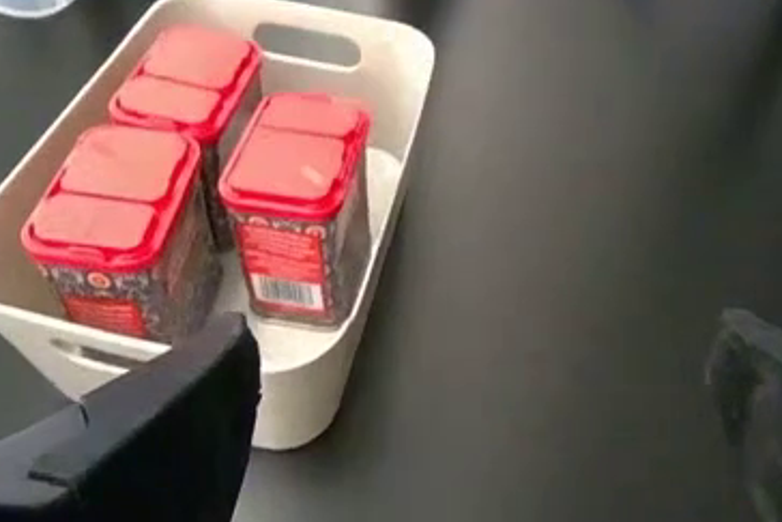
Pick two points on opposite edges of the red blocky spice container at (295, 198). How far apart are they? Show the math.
True size ≈ 9.8 cm
Edges: (293, 93), (297, 320)
Apparent size = √((297 - 293)² + (320 - 93)²) = 227 px
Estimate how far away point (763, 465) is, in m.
0.090
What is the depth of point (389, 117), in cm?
36.9
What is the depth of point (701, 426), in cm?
30.2
